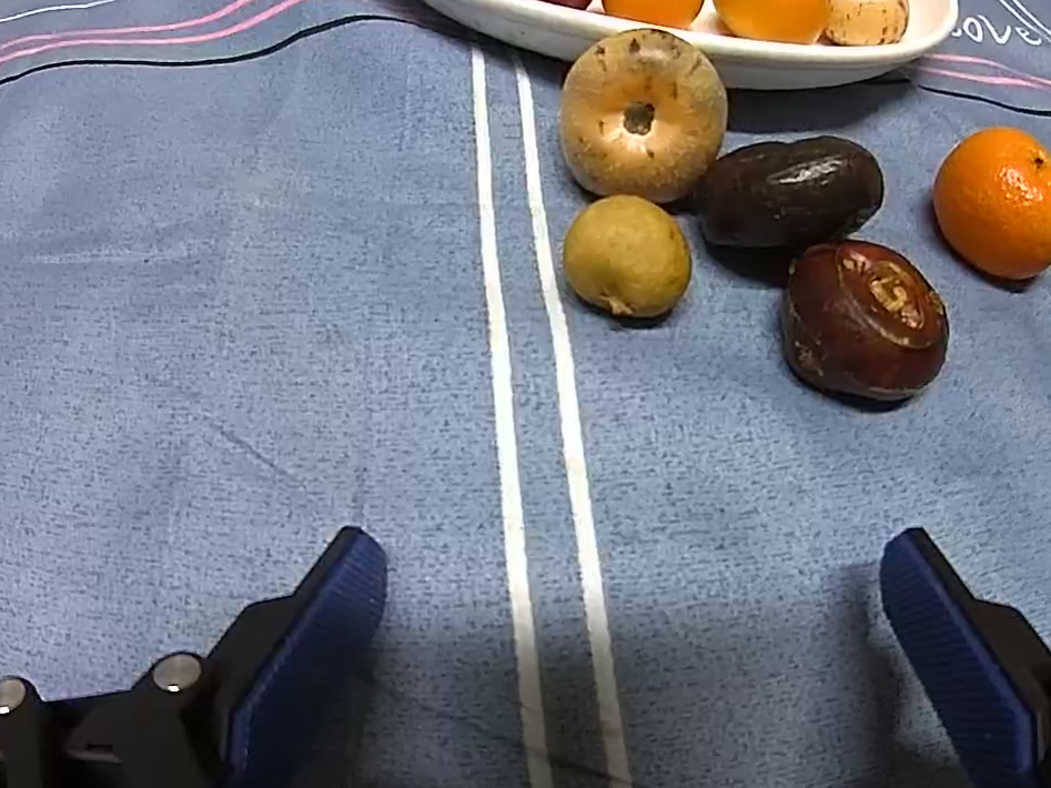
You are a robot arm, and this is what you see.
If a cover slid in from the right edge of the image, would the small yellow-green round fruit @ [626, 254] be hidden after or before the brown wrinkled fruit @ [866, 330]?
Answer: after
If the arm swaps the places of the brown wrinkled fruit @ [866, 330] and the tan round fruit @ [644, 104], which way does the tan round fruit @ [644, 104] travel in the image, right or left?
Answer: right
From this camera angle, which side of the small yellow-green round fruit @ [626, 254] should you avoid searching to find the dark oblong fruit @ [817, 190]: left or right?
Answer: left
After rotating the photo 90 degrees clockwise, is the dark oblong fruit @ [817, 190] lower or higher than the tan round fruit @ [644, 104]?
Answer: lower
